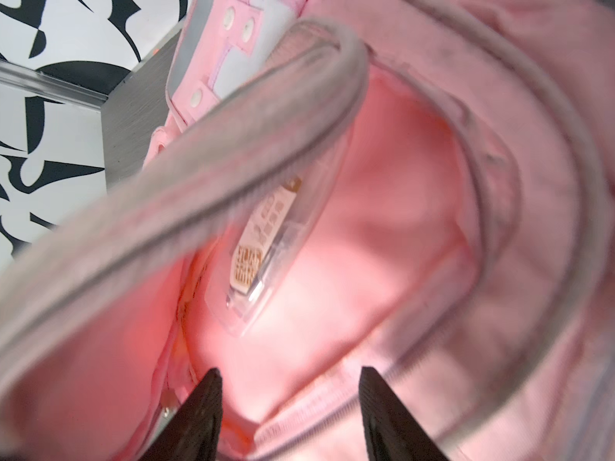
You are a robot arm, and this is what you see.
> Need depth of the spot at pixel (235, 20) from the camera. Answer in cm. Round it.
19 cm
> If I'm looking through this camera, how far away is the spot at pixel (193, 88) (cm)? Round it.
22 cm
> Is the spot at pixel (5, 251) nearer to the camera than the spot at pixel (229, 377), or the other way round?
The spot at pixel (229, 377)
> Quick check: how far is the spot at pixel (193, 88) from the spot at pixel (235, 20) (cm)? Round it.
6 cm
> How far is the spot at pixel (161, 17) from where the picture was taken (cm)? Round it.
42 cm
